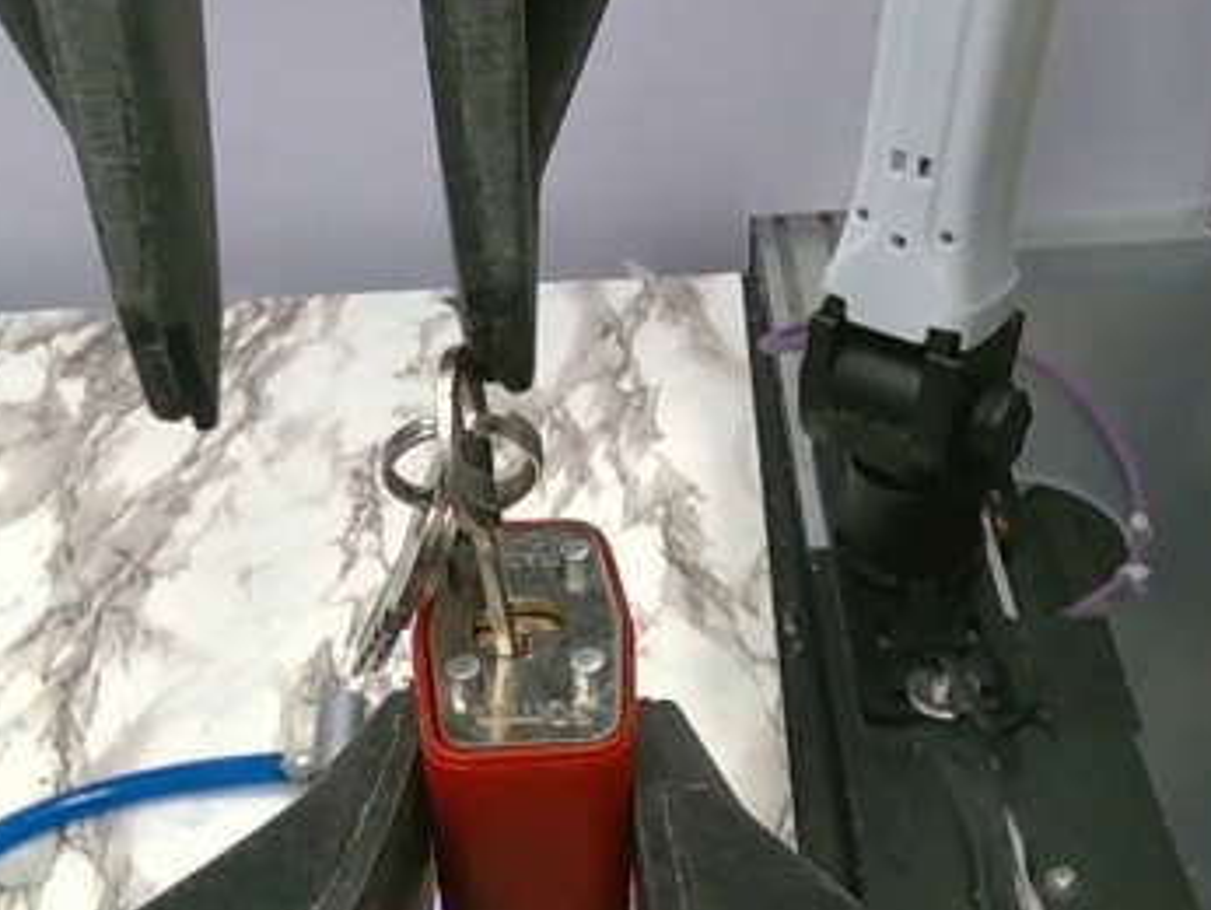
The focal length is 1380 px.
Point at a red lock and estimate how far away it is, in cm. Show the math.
Location: (530, 736)
Endpoints: (426, 759), (632, 749)
Size in the image = sqrt((632 - 426)^2 + (759 - 749)^2) = 206 px
Physical size: about 1.7 cm
Depth = focal length * physical size / size in the image = 1380 * 1.7 / 206 = 11.4 cm
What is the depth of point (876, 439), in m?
0.55
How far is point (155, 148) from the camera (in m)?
0.10
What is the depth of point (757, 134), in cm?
82.9
